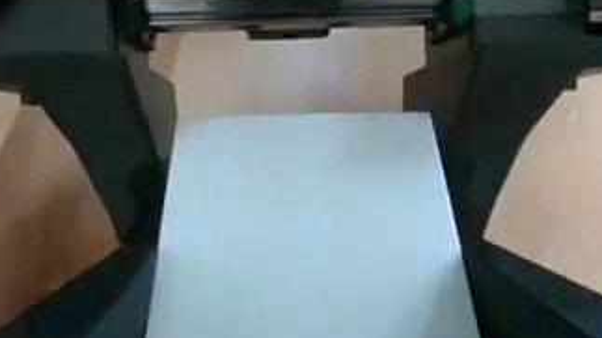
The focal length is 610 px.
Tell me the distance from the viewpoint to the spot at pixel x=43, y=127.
That's 193 mm.
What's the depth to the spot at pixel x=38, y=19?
117 mm, roughly.
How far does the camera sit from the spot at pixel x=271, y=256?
About 101 mm from the camera.
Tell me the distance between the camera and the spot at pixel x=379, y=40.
Roughly 232 mm.
